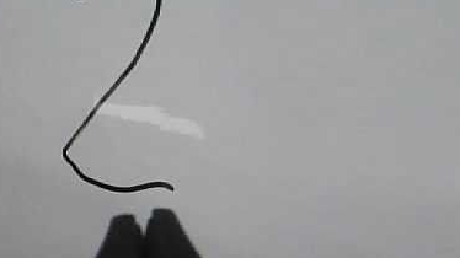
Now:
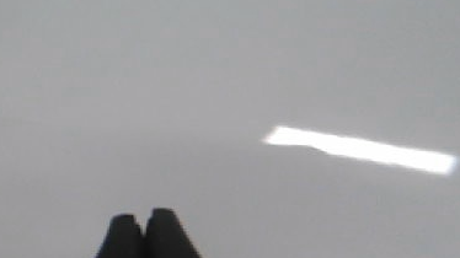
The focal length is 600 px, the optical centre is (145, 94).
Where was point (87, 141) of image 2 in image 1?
[396, 242]
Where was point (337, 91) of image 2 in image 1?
out of view
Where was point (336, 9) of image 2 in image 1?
out of view
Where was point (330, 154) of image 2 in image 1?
out of view
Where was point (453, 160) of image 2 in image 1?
out of view
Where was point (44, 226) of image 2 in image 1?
out of view
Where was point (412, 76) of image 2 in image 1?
out of view
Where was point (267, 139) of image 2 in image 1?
out of view
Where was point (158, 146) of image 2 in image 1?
out of view
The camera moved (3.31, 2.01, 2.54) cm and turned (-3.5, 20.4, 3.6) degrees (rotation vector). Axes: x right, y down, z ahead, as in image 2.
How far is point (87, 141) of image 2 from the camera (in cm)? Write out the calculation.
In image 1: (396, 242)
Lens distortion: small
Corrected for the turn = (396, 242) rotated by (3.5, -20.4, -3.6) degrees = (174, 185)
Parallax in x = 174 - 87 = 87 px
Pixels from centre = 174 - 145 = 29 px
Depth = (focal length × move right - pixels from centre × move ahead) / parallax = (600 × 3.31 - 29 × 2.54) / 87 = (1986 - 73.66) / 87 = 1912.34 / 87 = 22.0 cm
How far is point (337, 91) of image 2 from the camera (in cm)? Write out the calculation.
In image 1: out of view, so can't triangulate
Estimated depth ≈ 20.7 cm
